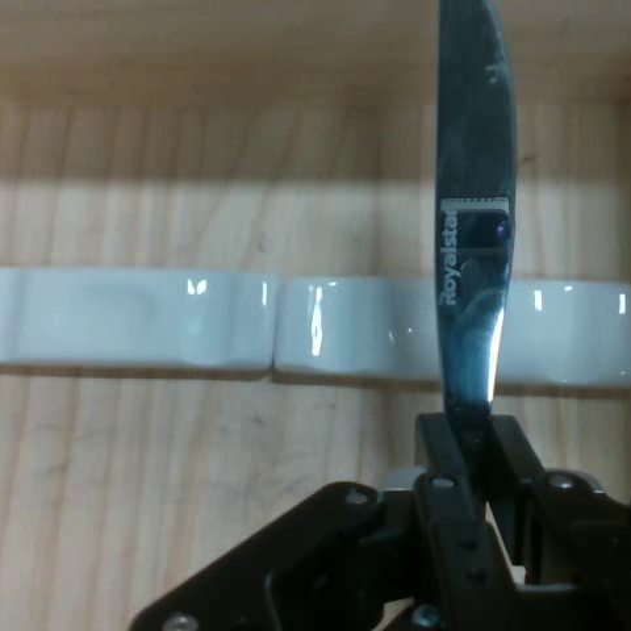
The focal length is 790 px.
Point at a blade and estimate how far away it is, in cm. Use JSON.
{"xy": [476, 117], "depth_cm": 17.2}
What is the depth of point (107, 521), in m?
0.259
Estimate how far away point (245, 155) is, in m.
0.283
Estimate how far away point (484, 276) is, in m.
0.175
